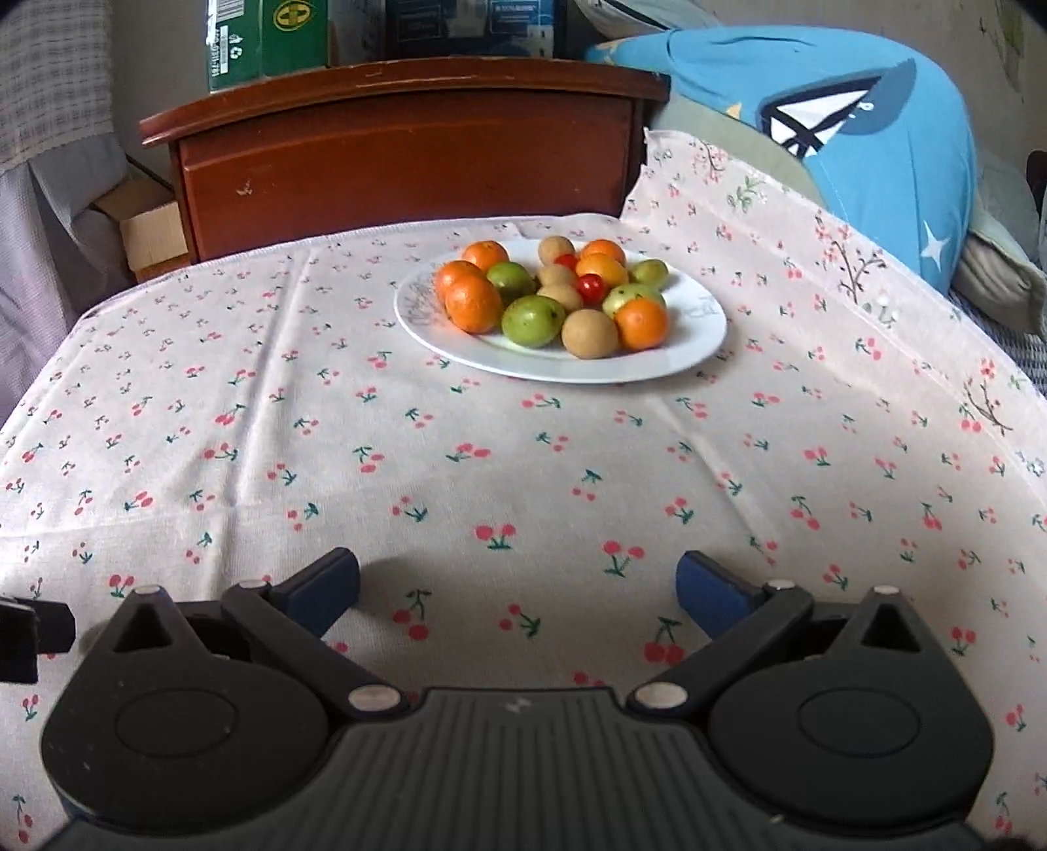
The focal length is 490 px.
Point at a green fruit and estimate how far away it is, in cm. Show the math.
Position in the image: (532, 320)
Edge pixels: (505, 310), (559, 331)
Span in the image = √((559 − 505)² + (331 − 310)²) = 58 px
True span ≈ 3.0 cm
Distance from the camera = focal length × true span / span in the image = 490 × 3.0 / 58 = 25.3 cm
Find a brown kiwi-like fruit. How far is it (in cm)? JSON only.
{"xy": [554, 246], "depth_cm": 32.7}
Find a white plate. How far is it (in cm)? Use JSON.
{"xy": [699, 323], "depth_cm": 27.0}
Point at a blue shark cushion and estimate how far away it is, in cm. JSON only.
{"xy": [874, 119], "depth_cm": 17.7}
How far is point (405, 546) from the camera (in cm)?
16.2
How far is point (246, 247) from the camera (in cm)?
38.2
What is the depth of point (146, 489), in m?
0.17
